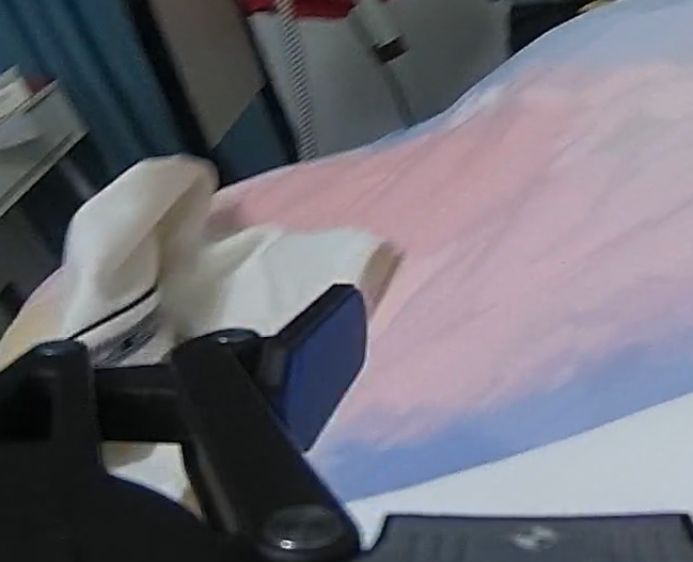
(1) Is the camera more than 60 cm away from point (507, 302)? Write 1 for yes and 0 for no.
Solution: 0
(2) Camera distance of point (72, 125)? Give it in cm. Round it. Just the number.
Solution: 206
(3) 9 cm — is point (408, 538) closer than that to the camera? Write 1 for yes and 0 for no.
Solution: 1
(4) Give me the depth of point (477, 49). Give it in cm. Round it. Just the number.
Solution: 177
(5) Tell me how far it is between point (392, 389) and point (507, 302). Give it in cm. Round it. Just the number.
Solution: 8
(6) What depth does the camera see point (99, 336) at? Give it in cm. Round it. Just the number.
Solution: 47
